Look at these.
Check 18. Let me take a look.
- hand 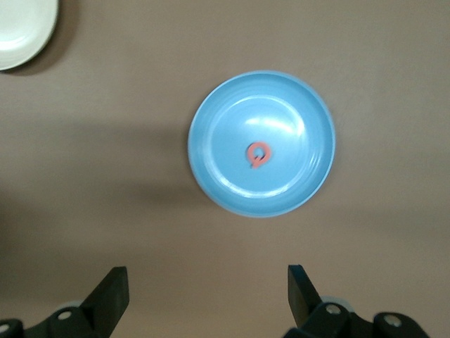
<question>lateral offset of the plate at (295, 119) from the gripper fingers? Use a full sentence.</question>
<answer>Taken left-right from the claw, the plate at (295, 119) is located 4.3 in right.</answer>
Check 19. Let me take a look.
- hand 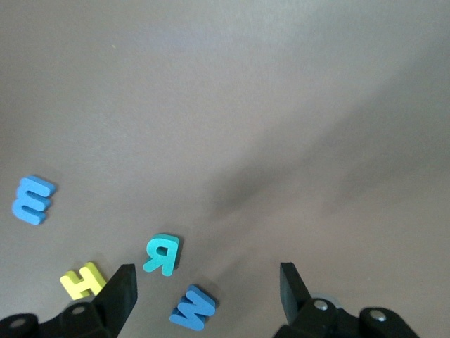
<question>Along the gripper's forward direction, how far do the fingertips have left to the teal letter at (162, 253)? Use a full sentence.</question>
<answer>The approach depth from the fingertips to the teal letter at (162, 253) is about 2.5 in.</answer>
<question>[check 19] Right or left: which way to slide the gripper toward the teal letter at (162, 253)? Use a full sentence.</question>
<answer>With respect to the fingers, the teal letter at (162, 253) is located on the left.</answer>
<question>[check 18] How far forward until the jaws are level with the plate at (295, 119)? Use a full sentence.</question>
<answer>For the fingertips to be even with the plate at (295, 119), the arm must advance 8.9 in.</answer>
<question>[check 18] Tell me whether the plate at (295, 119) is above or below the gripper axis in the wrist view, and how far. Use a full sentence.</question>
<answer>The gripper's vertical error to the plate at (295, 119), expressed in its own frame, is 4.1 in up.</answer>
